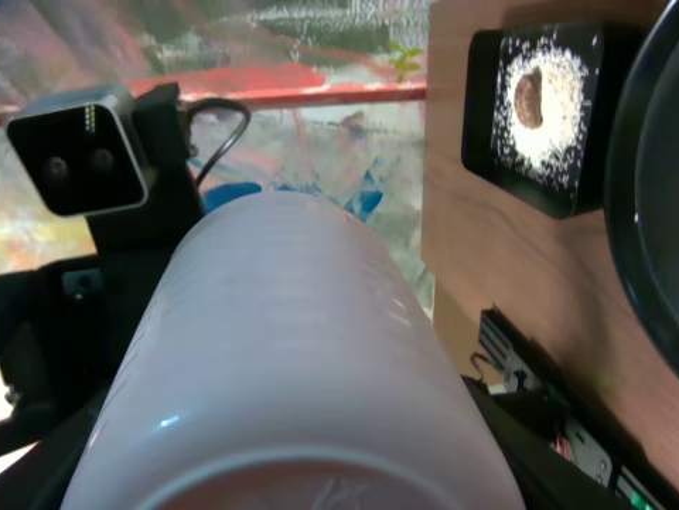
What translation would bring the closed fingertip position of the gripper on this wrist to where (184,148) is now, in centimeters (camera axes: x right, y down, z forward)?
(-5.2, -7.7, 8.2)

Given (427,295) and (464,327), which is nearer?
(464,327)

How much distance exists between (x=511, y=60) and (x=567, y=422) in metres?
0.44

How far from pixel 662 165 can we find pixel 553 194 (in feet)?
0.47

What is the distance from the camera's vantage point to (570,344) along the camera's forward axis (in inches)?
21.78

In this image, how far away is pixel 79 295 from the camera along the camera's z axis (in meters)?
0.19

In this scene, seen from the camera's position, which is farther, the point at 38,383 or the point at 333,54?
the point at 333,54

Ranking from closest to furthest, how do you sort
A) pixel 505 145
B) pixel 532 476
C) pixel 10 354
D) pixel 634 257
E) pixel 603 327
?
1. pixel 532 476
2. pixel 10 354
3. pixel 634 257
4. pixel 603 327
5. pixel 505 145

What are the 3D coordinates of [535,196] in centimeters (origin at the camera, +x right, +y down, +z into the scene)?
(22.8, -6.9, 56.1)

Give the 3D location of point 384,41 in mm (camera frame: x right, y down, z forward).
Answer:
(86, -420, 912)

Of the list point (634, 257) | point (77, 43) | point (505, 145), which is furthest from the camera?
point (77, 43)

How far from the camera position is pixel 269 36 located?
0.87 m

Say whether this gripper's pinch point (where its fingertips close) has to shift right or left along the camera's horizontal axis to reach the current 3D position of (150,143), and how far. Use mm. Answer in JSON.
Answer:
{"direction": "left", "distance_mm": 62}

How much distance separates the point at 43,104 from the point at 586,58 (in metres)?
0.49

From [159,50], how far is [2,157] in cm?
39.3

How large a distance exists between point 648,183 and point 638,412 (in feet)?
0.70

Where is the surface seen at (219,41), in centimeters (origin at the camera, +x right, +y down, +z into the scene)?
(-23.1, -41.0, 86.0)

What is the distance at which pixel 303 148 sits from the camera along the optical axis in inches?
37.85

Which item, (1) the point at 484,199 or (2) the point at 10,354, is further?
(1) the point at 484,199

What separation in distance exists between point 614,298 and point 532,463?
454 millimetres

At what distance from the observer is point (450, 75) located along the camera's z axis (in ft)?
2.67

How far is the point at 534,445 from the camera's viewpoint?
9.1 cm

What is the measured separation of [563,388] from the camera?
0.56 meters

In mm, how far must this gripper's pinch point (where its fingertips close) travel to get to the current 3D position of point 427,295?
1070

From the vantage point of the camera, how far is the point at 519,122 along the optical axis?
0.59 meters

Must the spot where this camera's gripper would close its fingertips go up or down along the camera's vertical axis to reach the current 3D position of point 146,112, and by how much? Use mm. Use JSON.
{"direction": "up", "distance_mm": 87}

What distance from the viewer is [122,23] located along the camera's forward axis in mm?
817
